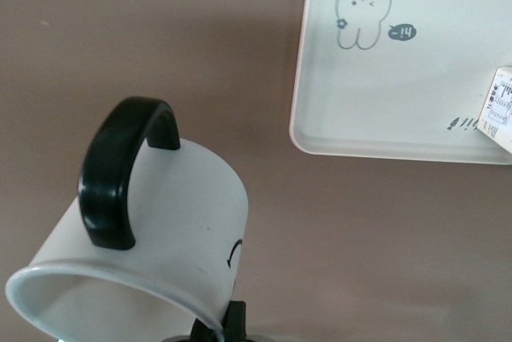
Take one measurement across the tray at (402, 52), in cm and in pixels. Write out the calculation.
True size ≈ 20.9 cm
Opposite edges: (298, 59), (495, 69)
Apparent size = sqrt((495 - 298)^2 + (69 - 59)^2) = 197 px
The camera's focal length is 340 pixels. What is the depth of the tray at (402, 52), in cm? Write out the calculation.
Distance = focal length * true size / apparent size = 340 * 20.9 / 197 = 36.1 cm
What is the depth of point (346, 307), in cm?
60.5
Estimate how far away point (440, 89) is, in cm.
37.4
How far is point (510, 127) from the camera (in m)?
0.35
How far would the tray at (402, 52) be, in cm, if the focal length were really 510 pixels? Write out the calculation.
Distance = focal length * true size / apparent size = 510 * 20.9 / 197 = 54.1 cm
